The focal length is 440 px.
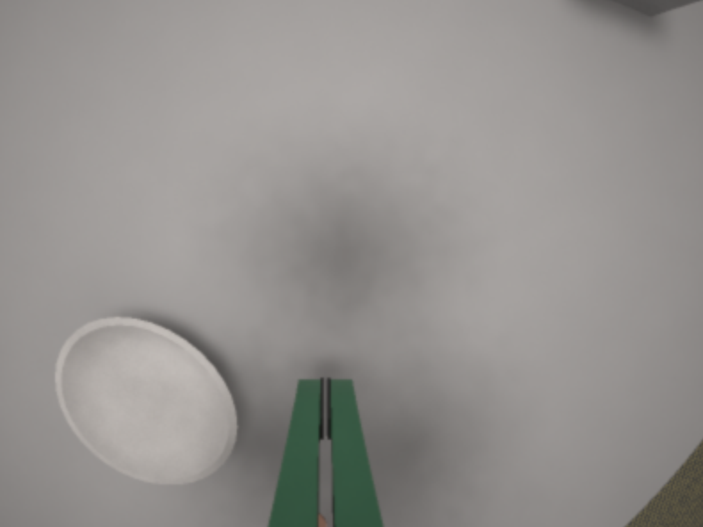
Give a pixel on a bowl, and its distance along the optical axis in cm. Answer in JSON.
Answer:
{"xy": [145, 401], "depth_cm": 16.0}

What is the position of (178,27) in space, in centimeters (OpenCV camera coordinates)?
(-6.0, -8.2, 13.0)

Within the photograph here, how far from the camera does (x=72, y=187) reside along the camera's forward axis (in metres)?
0.141

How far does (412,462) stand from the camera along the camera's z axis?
0.179m

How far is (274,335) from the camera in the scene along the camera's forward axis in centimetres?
16.0

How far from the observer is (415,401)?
0.561 feet

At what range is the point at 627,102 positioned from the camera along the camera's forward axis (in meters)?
0.145

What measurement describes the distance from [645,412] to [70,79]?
299 mm

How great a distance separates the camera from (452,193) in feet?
0.495

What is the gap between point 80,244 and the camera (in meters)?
0.147

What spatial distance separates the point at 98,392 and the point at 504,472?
186 mm

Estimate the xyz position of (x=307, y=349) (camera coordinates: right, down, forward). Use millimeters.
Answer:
(-17, 32, 162)

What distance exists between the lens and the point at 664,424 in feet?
0.618
